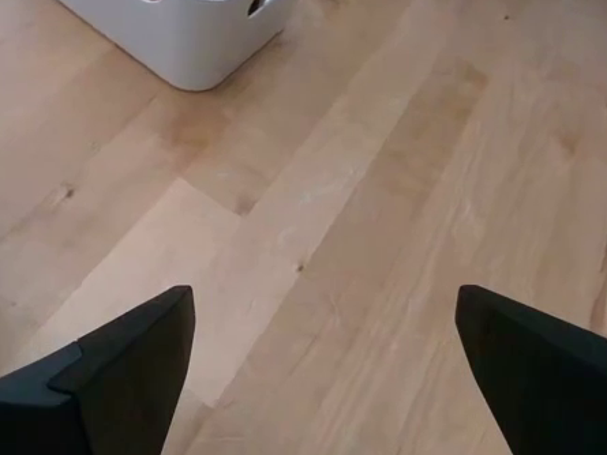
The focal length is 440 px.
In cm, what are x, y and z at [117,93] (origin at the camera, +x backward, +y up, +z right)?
(-27.6, 8.5, -11.8)

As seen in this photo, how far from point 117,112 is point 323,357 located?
0.634 feet

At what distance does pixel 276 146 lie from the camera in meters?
0.30

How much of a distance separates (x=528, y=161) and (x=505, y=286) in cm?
12.0

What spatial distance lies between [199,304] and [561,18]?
0.48 m

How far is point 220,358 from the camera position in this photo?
22.8 centimetres

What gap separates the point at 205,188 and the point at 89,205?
2.60 inches

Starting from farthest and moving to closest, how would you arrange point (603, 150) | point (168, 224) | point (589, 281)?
point (603, 150) > point (589, 281) > point (168, 224)

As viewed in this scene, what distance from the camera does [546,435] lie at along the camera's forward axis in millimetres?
76

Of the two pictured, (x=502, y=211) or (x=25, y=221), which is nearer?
(x=25, y=221)

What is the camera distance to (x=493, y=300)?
0.310 feet

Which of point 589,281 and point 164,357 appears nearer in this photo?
point 164,357

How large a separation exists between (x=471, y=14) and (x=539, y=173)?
0.573 ft

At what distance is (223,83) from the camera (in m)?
0.30

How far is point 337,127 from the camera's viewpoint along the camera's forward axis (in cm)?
31.9

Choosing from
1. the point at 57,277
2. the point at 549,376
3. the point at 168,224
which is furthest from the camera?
the point at 168,224

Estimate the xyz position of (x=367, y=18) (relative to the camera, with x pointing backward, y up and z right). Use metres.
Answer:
(-0.380, 0.178, 0.054)

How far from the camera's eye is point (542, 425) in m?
0.08

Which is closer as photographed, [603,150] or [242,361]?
[242,361]

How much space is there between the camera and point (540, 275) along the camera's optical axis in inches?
12.47

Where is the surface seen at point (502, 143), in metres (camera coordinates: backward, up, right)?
(-0.363, 0.067, 0.159)

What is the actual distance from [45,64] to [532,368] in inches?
12.01

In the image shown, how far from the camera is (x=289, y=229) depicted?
27.2 centimetres
